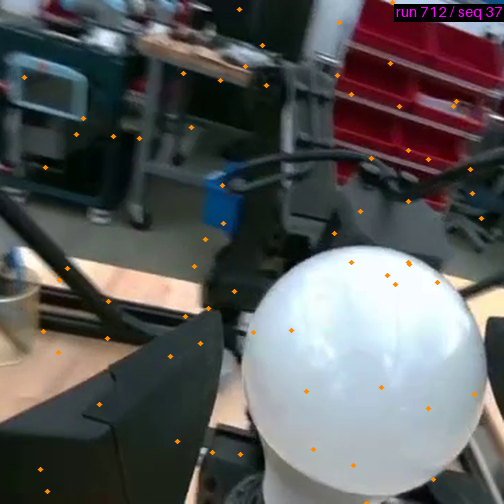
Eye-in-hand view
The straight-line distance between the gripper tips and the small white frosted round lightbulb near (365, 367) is 1.4 cm.
